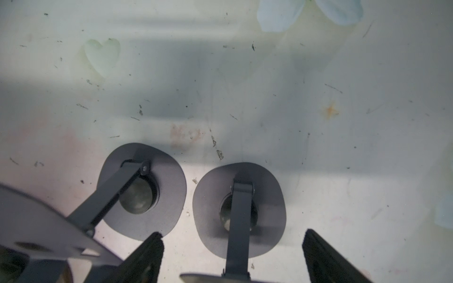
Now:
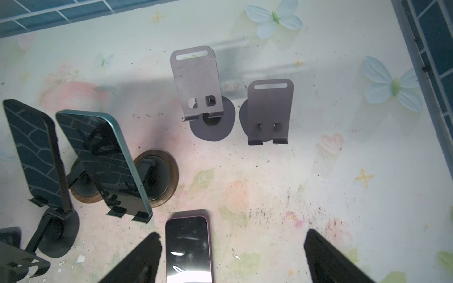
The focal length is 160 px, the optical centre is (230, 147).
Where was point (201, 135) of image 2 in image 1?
[117, 225]
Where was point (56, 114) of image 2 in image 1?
out of view
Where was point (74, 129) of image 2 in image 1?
out of view
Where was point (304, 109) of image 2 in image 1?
[317, 213]
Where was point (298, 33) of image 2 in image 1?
[347, 36]
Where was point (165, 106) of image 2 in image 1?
[49, 148]
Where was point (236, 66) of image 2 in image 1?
[200, 89]
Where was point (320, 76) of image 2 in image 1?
[365, 150]
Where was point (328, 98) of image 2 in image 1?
[368, 200]
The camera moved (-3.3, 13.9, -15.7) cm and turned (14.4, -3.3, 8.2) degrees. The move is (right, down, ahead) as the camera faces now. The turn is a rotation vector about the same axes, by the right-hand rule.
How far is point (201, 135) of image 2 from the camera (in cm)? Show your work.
In image 1: (117, 225)
Lens distortion: small, but non-square pixels can throw off triangulation
Depth ≈ 29.0 cm
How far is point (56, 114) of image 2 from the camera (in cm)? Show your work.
In image 1: out of view, so can't triangulate
Depth ≈ 16.2 cm
